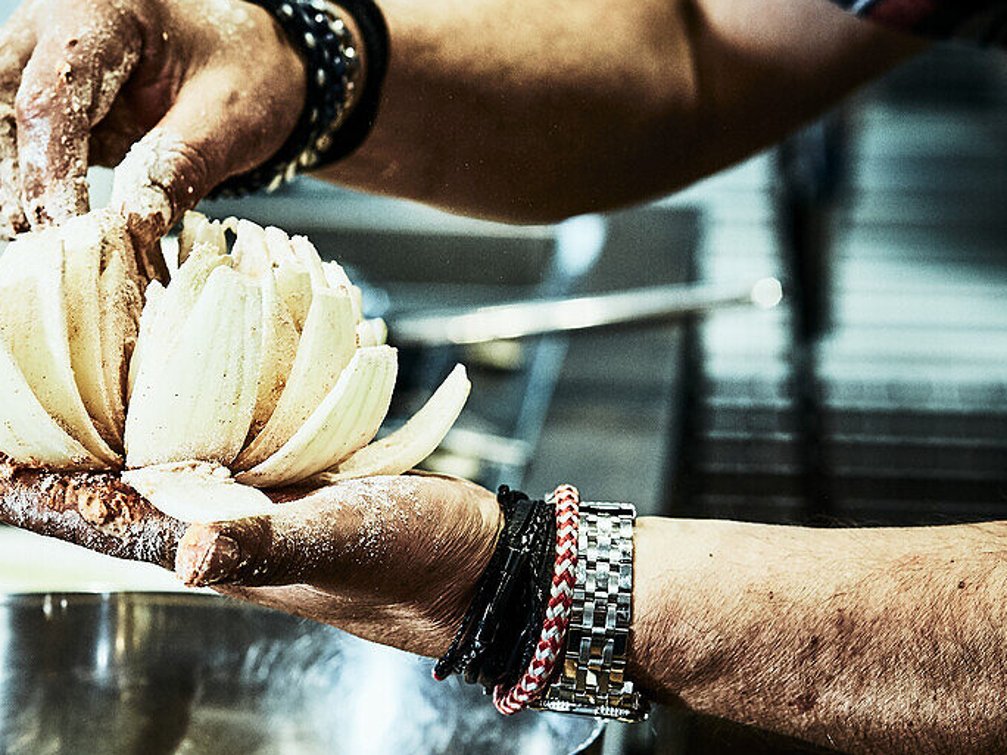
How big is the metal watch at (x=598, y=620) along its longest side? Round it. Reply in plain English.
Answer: I'd say 0.06 meters.
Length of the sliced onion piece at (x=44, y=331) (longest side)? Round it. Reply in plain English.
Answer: I make the sliced onion piece at (x=44, y=331) about 0.07 meters.
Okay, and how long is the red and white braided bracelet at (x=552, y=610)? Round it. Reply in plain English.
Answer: Maybe 0.07 meters.
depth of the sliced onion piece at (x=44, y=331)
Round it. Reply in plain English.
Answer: It's roughly 0.71 meters from the lens.
